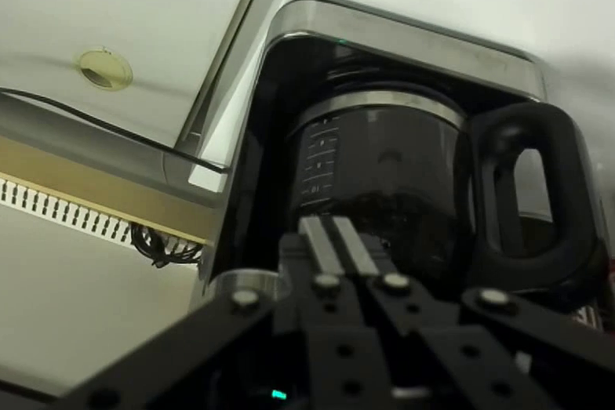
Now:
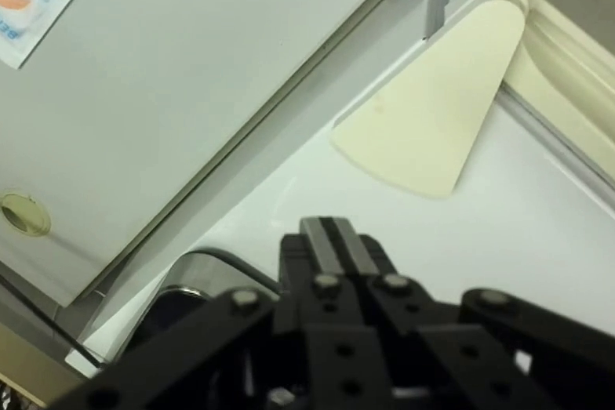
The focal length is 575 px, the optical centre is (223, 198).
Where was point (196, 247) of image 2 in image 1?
[287, 0]
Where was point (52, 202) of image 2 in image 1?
[126, 46]
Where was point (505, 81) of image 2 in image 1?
out of view
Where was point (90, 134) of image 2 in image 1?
out of view
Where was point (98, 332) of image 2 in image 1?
[213, 140]
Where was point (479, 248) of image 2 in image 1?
out of view
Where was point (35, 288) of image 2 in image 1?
[137, 144]
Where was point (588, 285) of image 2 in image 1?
out of view
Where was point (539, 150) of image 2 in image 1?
out of view
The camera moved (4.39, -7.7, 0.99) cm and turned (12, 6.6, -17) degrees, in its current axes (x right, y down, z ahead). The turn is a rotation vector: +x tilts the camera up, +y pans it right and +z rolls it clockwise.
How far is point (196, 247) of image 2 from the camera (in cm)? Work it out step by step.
Match in image 1: (287, 0)
Lens distortion: small
Without the rotation = (287, 0) rotated by (-12, -6.6, 17) degrees = (255, 143)
Shift in y = 143 - 247 = -104 px
Pixels from centre = 143 - 198 = -55 px
Depth = (focal length · move down - pixels from centre · move ahead) / shift = (575 · (-7.7) - (-55) · 0.99) / (-104) = (-4427.5 - (-54.45)) / (-104) = -4373.05 / (-104) = 42.0 cm
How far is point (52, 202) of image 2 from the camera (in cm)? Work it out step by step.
Match in image 1: (126, 46)
Lens distortion: small
Without the rotation = (126, 46) rotated by (-12, -6.6, 17) degrees = (93, 136)
Shift in y = 136 - 202 = -66 px
Pixels from centre = 136 - 198 = -62 px
Depth = (focal length · move down - pixels from centre · move ahead) / shift = (575 · (-7.7) - (-62) · 0.99) / (-66) = (-4427.5 - (-61.38)) / (-66) = -4366.12 / (-66) = 66.2 cm
